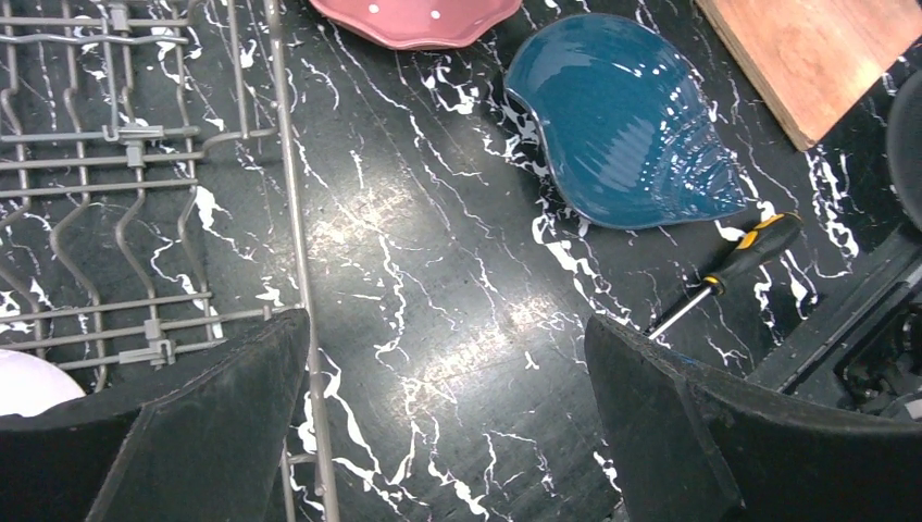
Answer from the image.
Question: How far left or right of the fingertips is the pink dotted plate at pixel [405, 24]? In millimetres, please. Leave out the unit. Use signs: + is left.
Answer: +31

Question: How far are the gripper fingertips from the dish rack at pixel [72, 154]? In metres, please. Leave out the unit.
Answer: 0.268

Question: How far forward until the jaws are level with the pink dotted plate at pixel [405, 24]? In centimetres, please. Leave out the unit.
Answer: 25.9

